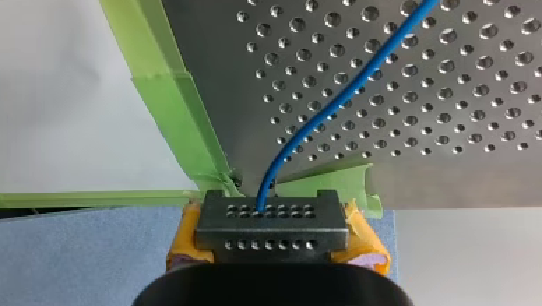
Input: Estimate the true distance between the point at (370, 6) and the point at (330, 234). Give it in cm.
Output: 16.4 cm
Input: Give me the depth of the black connector block seen at (273, 217). Give it in cm.
Output: 11.5 cm
Input: Camera-to-point at (30, 28) range, in cm?
Output: 28.0 cm
